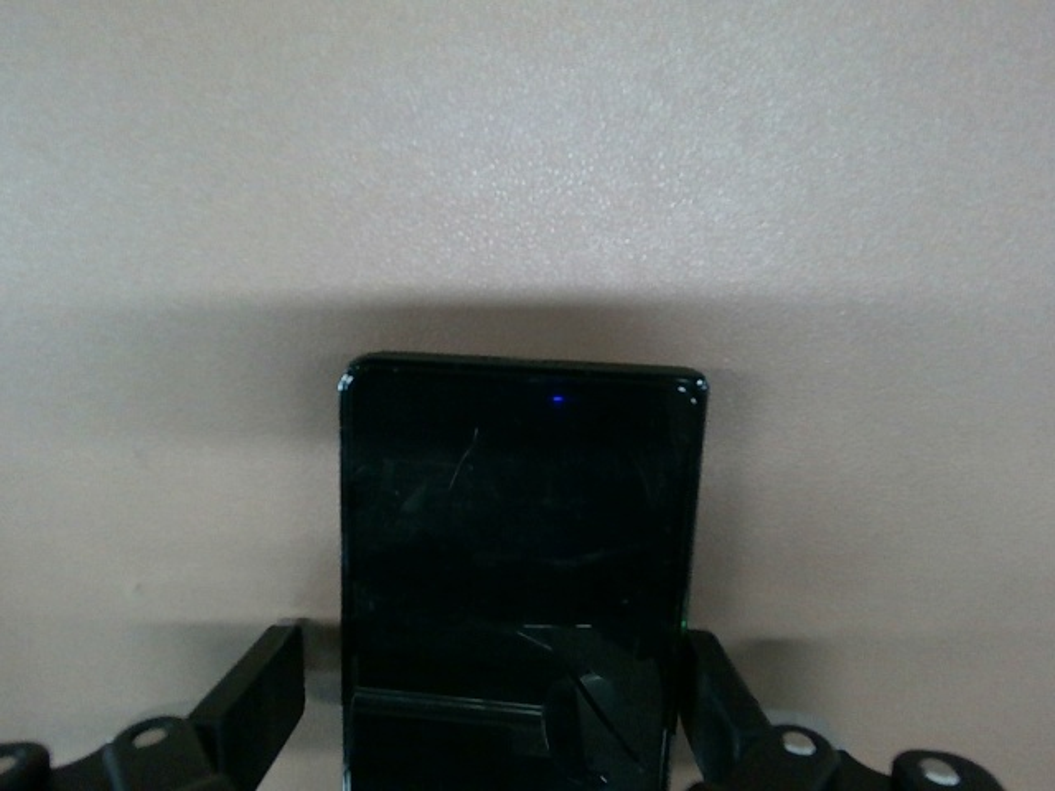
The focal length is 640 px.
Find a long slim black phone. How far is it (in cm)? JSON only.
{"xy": [523, 528], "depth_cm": 12.2}
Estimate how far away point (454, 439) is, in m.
0.119
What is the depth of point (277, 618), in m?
0.143
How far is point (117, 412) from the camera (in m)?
0.134
